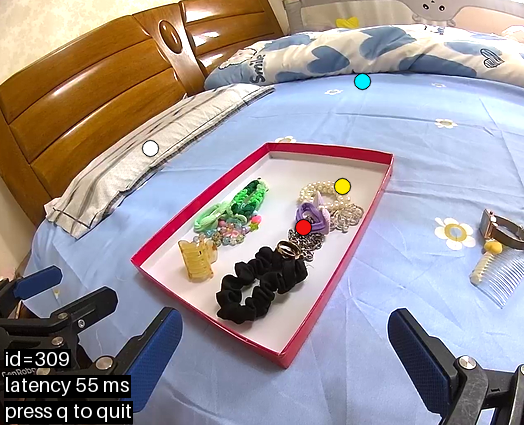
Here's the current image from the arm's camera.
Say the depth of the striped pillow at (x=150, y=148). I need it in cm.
56.9 centimeters.
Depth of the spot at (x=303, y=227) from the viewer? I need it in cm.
24.1 centimeters.
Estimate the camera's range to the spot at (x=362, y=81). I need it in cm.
68.1 centimeters.
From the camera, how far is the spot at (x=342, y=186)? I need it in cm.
29.4 centimeters.
